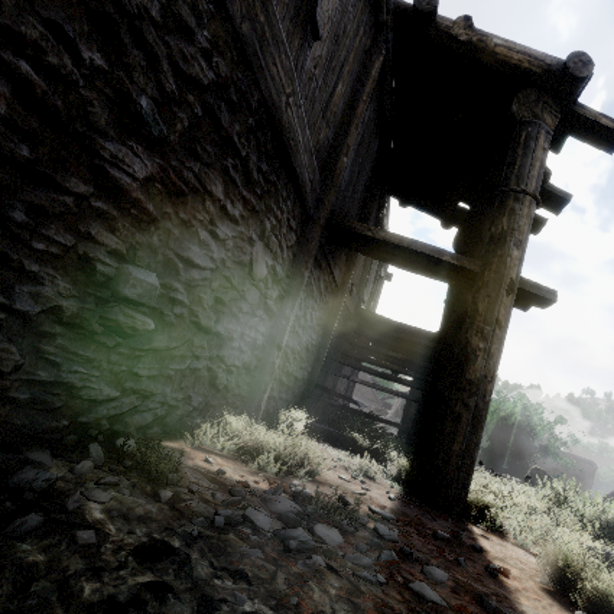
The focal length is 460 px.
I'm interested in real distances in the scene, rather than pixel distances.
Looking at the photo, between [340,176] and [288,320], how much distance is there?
179 centimetres

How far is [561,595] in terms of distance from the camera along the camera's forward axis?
2.61m

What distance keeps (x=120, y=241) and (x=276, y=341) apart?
2.85m

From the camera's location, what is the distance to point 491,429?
120 feet

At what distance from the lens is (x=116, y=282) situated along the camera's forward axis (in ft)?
7.03

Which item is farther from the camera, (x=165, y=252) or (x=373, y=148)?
(x=373, y=148)

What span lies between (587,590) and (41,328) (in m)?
2.98

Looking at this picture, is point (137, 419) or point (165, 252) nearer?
point (165, 252)

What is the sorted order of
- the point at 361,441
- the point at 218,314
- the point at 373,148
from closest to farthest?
the point at 218,314, the point at 361,441, the point at 373,148

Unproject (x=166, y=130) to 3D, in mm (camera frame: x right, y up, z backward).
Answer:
(-644, 813, -2182)

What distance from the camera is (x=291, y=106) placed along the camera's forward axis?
3.37 metres

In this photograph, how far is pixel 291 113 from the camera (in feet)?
11.2

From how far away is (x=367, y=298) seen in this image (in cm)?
1268

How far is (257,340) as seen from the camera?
4.40 metres

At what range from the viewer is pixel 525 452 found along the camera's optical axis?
36.8 metres

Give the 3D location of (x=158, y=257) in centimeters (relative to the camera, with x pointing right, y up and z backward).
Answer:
(-76, 25, -242)

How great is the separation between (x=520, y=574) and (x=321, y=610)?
1.98m

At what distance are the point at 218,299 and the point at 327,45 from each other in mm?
2525

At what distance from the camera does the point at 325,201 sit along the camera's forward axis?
519cm

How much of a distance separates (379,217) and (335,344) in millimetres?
3226

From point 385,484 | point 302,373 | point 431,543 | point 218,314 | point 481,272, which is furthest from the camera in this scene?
point 302,373

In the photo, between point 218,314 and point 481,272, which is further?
point 481,272

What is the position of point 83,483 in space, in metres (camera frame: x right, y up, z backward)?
(-0.87, -0.69, -1.82)
